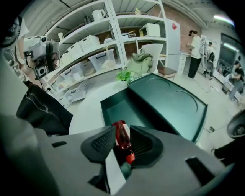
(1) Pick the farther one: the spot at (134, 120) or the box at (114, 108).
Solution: Farther: the box at (114, 108)
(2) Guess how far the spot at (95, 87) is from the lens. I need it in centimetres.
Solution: Close to 132.7 centimetres.
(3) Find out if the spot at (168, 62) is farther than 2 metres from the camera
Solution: No.
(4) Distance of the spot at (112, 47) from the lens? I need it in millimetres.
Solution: 1150 millimetres.
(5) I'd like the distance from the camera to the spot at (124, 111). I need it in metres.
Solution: Roughly 0.210 metres from the viewpoint.
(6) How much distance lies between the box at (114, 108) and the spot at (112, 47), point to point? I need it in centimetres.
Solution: roughly 155.0 centimetres
